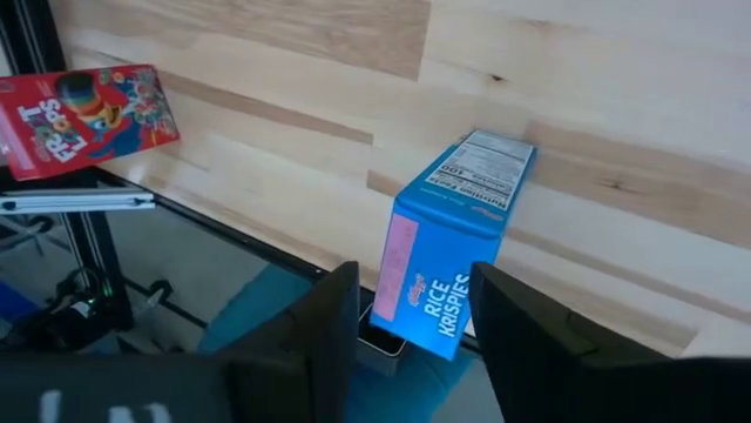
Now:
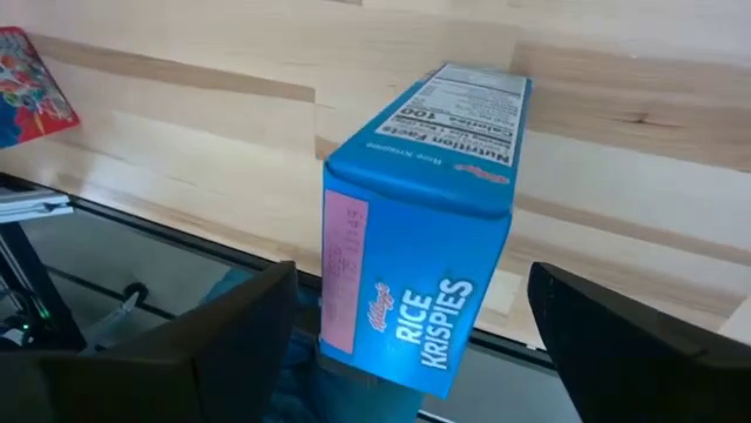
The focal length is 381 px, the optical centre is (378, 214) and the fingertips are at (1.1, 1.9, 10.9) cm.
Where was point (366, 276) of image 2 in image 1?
[410, 269]
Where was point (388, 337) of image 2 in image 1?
[419, 311]
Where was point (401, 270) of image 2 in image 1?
[432, 266]
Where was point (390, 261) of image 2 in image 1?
[426, 260]
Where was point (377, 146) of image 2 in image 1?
[426, 190]
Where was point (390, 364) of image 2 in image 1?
[417, 331]
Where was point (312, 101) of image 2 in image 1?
[370, 144]
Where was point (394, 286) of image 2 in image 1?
[427, 276]
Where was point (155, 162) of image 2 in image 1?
[232, 175]
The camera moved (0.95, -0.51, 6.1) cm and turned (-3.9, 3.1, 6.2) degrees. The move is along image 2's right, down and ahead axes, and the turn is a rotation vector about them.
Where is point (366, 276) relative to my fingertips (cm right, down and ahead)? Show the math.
In image 1: (410, 269)
Lens distortion: small
Without the rotation = (410, 269) rotated by (3.9, -3.1, -6.2) degrees = (393, 240)
Parallax in y = 240 - 276 = -36 px
Pixels from centre = 240 - 214 = 26 px
Depth = (focal length * move down - pixels from centre * move ahead) / parallax = (381 * (-0.51) - 26 * 6.1) / (-36) = (-194.31 - 158.6) / (-36) = -352.91 / (-36) = 9.8 cm
Right of the camera = (x - centre x) * depth / focal length = (366 - 378) * 9.8 / 381 = -0.3 cm
Down from the camera = (y - centre y) * depth / focal length = (276 - 214) * 9.8 / 381 = 1.6 cm
Offset = (right, down, depth) - fingertips = (-0.3, 1.6, 9.8) - (1.1, 1.9, 10.9) = (-1.4, -0.3, -1.1) cm
If I closed now, would that point be between the fingertips? yes
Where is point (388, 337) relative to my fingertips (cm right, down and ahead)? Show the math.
In image 1: (419, 311)
Lens distortion: small
Without the rotation = (419, 311) rotated by (3.9, -3.1, -6.2) degrees = (406, 280)
Parallax in y = 280 - 337 = -57 px
Pixels from centre = 280 - 214 = 66 px
Depth = (focal length * move down - pixels from centre * move ahead) / parallax = (381 * (-0.51) - 66 * 6.1) / (-57) = (-194.31 - 402.6) / (-57) = -596.91 / (-57) = 10.5 cm
Right of the camera = (x - centre x) * depth / focal length = (388 - 378) * 10.5 / 381 = 0.3 cm
Down from the camera = (y - centre y) * depth / focal length = (337 - 214) * 10.5 / 381 = 3.4 cm
Offset = (right, down, depth) - fingertips = (0.3, 3.4, 10.5) - (1.1, 1.9, 10.9) = (-0.8, 1.5, -0.4) cm
If I closed now, would that point be between the fingertips? maybe
